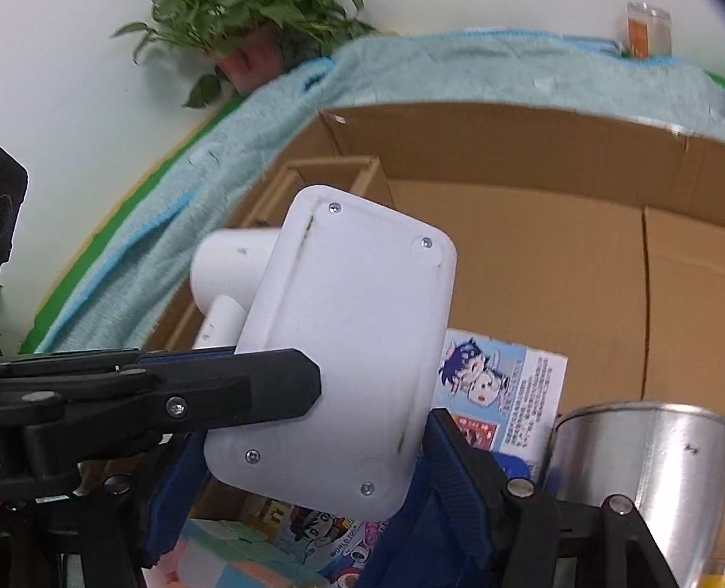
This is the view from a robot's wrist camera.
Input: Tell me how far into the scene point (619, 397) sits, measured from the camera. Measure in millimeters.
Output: About 179 mm
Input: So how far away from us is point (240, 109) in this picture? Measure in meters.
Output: About 0.603 m
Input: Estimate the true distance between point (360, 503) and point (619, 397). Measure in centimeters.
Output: About 17.5 cm
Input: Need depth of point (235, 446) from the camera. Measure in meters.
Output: About 0.095 m
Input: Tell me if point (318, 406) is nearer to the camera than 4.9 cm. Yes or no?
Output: No
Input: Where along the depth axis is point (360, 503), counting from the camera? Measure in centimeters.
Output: About 9.8 cm
